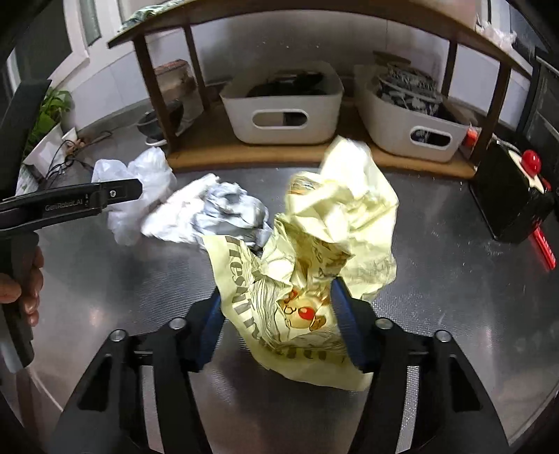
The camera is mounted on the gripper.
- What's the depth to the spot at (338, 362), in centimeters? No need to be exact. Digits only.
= 9
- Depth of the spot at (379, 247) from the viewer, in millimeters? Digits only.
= 114
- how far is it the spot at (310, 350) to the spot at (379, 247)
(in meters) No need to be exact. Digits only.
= 0.07
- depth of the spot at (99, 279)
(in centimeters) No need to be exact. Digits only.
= 16
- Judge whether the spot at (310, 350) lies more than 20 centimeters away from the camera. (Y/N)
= N
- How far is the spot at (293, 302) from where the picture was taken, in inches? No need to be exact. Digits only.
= 4
